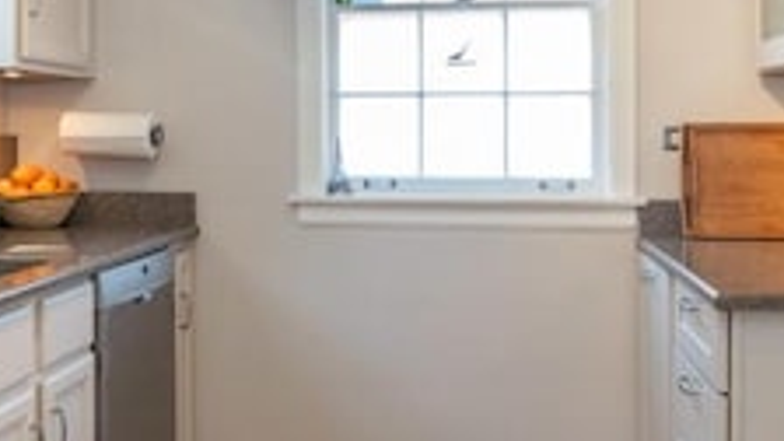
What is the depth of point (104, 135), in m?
3.29
